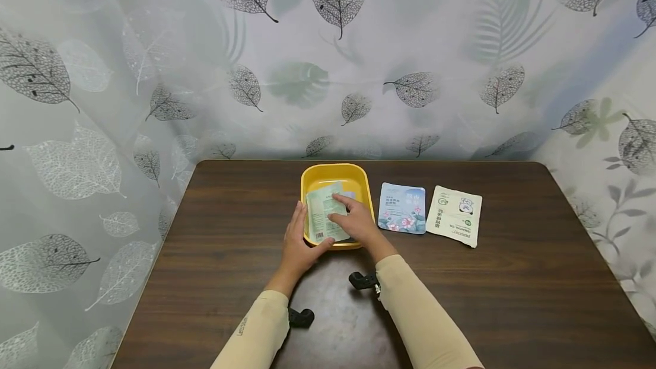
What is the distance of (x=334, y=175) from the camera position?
696 mm

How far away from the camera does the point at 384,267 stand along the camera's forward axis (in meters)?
0.498

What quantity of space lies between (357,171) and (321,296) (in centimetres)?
32.5

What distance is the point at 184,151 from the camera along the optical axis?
76.1 cm

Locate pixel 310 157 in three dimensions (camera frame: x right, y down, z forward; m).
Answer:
(-0.056, -0.097, 0.889)

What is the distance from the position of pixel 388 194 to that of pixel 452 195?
16.5cm

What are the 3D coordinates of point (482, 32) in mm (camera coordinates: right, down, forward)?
(304, -332, 549)

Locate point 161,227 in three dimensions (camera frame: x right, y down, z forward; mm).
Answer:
(-398, 113, 669)

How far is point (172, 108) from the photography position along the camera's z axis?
0.655m

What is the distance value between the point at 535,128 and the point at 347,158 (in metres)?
0.520

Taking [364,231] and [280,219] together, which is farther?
[280,219]

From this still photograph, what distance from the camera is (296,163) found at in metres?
0.891

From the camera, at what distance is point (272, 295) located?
518 millimetres

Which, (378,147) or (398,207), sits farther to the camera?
(378,147)

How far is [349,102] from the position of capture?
26.90 inches

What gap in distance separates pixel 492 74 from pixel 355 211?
45.0 centimetres

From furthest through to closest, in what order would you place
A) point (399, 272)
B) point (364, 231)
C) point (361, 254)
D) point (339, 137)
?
point (339, 137)
point (361, 254)
point (364, 231)
point (399, 272)

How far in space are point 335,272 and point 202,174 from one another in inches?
19.49

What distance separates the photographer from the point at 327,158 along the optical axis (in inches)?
35.09

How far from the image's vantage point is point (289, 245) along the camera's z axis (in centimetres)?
59.1

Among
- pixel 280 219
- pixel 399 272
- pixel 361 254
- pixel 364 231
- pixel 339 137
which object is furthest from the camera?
pixel 339 137

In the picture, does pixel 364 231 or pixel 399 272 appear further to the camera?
pixel 364 231

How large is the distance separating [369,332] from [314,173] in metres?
0.398
